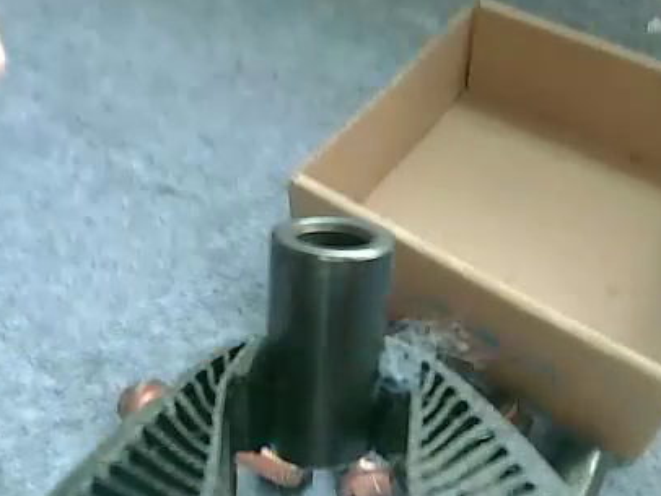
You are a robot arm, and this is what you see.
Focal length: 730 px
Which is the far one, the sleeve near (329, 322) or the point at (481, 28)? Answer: The point at (481, 28).
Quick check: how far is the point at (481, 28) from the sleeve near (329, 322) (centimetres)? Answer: 29.3 centimetres.
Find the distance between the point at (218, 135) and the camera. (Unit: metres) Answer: 0.382 metres.
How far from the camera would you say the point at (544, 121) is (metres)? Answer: 0.374 metres.
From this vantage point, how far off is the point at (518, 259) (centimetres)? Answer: 32.1 centimetres.
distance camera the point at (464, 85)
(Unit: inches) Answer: 15.3 inches.
